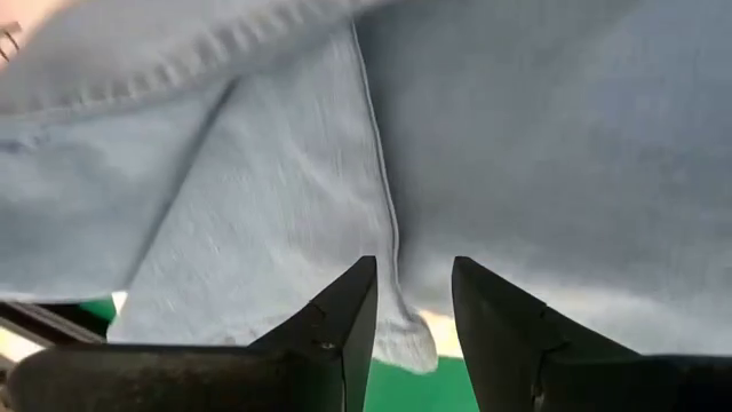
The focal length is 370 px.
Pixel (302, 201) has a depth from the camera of 17.0 centimetres.
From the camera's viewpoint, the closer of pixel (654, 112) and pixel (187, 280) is pixel (654, 112).
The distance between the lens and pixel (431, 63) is 14.0 centimetres.
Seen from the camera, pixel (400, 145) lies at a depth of 15.2 centimetres.
